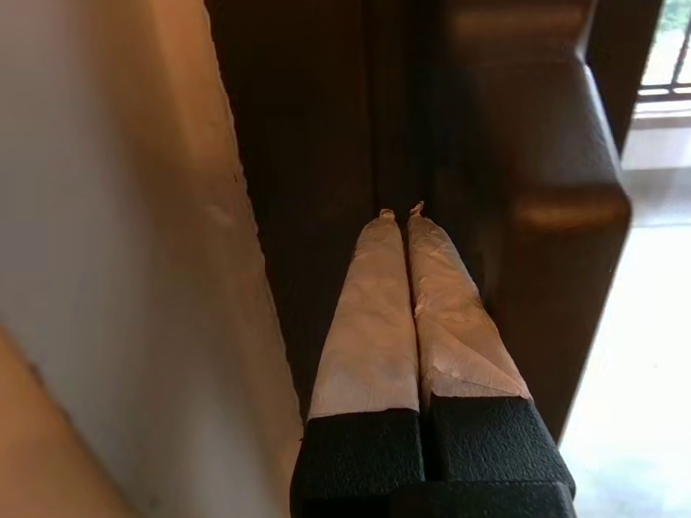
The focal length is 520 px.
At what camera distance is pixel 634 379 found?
131.4 cm

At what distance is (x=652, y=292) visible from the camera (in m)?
1.53

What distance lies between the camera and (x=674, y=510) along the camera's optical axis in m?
1.07

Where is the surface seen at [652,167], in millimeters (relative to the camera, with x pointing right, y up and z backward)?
(1120, 333, -1864)

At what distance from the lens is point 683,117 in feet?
5.80

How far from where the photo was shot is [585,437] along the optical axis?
47.51 inches

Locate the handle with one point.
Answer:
(539, 172)

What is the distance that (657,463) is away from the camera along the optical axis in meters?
1.15

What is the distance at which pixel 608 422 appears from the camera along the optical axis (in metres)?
1.23

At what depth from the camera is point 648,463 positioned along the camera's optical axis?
1.15 metres

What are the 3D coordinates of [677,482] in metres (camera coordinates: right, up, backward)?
(0.730, -0.491, -1.113)
